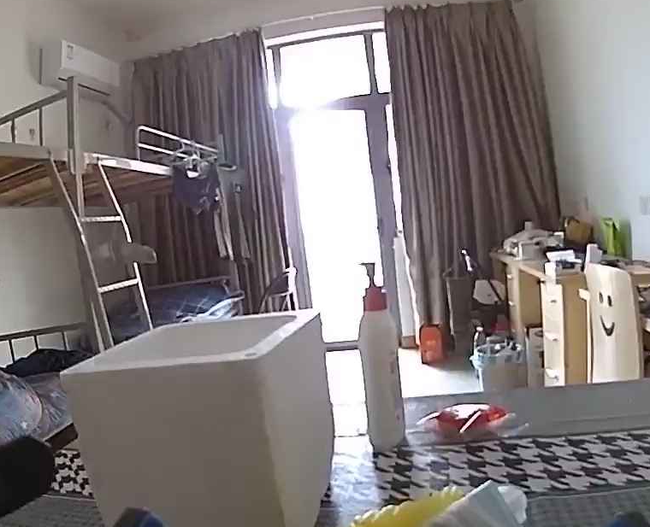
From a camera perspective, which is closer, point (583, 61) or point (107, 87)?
point (583, 61)

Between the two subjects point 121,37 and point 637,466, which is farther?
point 121,37

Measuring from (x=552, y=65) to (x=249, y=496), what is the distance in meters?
3.772

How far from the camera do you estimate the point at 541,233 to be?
10.081 feet

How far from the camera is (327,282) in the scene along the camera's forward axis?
13.854 ft

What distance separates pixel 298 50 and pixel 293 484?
431.9cm

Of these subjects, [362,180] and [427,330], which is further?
[362,180]

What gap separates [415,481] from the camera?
442 millimetres

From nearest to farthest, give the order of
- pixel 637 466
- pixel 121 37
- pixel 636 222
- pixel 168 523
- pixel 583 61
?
1. pixel 168 523
2. pixel 637 466
3. pixel 636 222
4. pixel 583 61
5. pixel 121 37

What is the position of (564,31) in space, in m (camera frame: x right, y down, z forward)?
(1.476, -1.597, 2.946)

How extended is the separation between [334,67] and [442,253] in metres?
1.770

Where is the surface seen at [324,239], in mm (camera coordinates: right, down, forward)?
(-5, -192, 4207)

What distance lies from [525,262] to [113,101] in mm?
3425

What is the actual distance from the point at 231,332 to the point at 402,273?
143.69 inches

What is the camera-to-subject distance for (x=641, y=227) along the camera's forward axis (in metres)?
2.179

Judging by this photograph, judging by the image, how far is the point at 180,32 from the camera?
4179 millimetres

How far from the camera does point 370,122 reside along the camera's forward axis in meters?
4.086

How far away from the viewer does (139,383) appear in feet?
1.105

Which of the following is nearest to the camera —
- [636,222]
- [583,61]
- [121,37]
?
[636,222]

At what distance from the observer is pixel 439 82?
3813mm

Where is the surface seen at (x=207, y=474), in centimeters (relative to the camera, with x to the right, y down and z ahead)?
(-8.4, 14.1, 33.3)

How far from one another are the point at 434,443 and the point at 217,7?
4.483 m

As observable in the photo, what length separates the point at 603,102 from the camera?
8.152ft
